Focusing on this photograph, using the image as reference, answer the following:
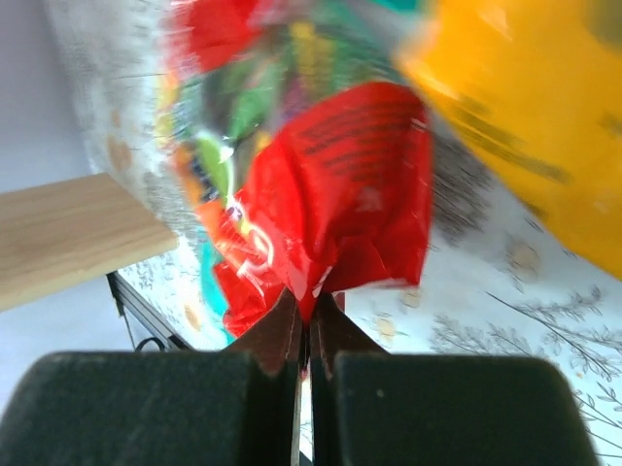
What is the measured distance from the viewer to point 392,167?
4.48 inches

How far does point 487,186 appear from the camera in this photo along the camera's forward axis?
157 millimetres

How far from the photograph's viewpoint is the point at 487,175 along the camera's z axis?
15.6 cm

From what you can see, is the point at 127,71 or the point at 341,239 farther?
the point at 127,71

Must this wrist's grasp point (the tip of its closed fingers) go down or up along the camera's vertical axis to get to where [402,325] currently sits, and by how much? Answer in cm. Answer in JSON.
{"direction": "down", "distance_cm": 3.1}

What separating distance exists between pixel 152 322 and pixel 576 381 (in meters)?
0.57

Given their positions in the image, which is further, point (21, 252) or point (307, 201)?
point (21, 252)

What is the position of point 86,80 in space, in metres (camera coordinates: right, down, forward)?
(-0.267, -0.188, 0.450)

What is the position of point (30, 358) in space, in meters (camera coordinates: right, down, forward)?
(-0.458, 0.198, 0.616)

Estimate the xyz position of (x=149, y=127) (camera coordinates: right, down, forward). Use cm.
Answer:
(-15.8, -10.7, 37.0)

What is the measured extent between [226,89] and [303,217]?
0.204ft

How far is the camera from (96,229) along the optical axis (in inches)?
15.67

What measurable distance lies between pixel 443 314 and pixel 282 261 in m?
0.12

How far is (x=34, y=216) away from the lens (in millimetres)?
405

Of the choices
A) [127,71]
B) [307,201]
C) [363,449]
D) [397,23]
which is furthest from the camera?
[127,71]

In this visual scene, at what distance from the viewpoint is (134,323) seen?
681 mm

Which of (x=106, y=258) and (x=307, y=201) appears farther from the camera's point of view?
(x=106, y=258)

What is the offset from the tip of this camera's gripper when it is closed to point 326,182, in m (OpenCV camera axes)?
(0.006, -0.035, -0.041)

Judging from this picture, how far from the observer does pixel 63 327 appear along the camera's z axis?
0.64 m

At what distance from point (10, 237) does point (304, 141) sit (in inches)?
15.41

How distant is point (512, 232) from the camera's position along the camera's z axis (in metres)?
0.16

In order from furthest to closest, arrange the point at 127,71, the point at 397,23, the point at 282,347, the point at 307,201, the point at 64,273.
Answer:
the point at 127,71, the point at 64,273, the point at 397,23, the point at 307,201, the point at 282,347

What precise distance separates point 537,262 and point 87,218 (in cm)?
42.5

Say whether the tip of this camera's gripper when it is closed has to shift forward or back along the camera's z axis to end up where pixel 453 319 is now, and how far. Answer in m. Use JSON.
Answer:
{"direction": "forward", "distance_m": 0.042}

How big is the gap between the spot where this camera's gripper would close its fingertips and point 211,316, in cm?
29.2

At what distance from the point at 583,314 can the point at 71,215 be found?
1.512 feet

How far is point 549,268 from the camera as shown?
5.91 inches
